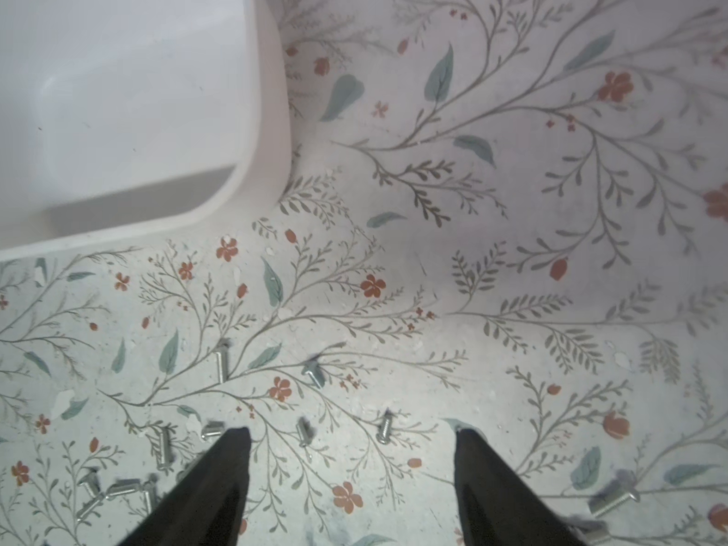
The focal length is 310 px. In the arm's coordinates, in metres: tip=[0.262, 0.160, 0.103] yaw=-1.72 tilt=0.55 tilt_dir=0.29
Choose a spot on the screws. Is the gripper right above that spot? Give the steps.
Screws: pixel (220, 365)
Spot straight below the gripper: (391, 367)
Offset right in the picture ≈ -0.115 m
Offset up in the picture ≈ -0.005 m
Picture right, in the arm's axes = (cos(yaw), sin(yaw)) = (cos(-1.72), sin(-1.72)) = (-0.149, -0.989)
Picture up, in the arm's axes = (-sin(yaw), cos(yaw)) = (0.989, -0.149)
Move = offset right × picture right + offset up × picture up = -0.115 × (-0.149, -0.989) + (-0.005) × (0.989, -0.149) = (0.012, 0.114) m
Goal = tip + move = (0.262, 0.160) + (0.012, 0.114) = (0.274, 0.274) m
Length of the move = √(0.012² + 0.114²) = 0.115 m
Lined up (within 0.02 m)? 0.115 ≥ 0.02, so no
